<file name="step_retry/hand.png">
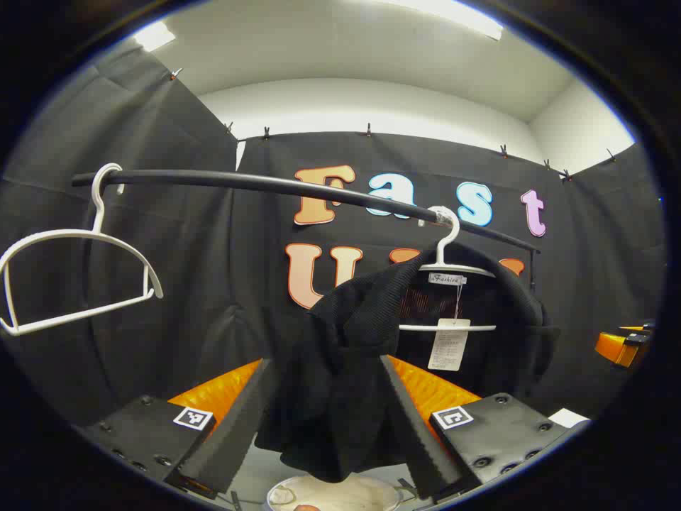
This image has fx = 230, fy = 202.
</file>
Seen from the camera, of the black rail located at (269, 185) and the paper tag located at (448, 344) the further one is the paper tag.
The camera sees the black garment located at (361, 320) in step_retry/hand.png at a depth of 28 cm.
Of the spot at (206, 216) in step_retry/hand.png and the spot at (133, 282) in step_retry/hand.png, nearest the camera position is the spot at (133, 282) in step_retry/hand.png.
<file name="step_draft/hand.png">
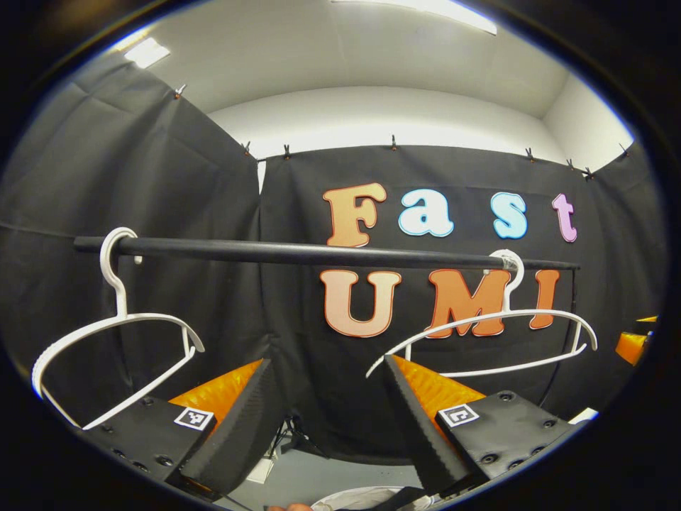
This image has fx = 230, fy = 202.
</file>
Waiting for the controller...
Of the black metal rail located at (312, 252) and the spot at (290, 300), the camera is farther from the spot at (290, 300).
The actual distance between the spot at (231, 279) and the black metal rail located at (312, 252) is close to 82 cm.
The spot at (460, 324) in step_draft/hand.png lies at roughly 29 cm from the camera.
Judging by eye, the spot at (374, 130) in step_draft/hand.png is 117 cm from the camera.
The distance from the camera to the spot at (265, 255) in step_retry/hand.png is 111 cm.
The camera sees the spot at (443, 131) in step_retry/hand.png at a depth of 110 cm.
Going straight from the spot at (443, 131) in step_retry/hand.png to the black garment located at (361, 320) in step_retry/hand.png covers 141 cm.
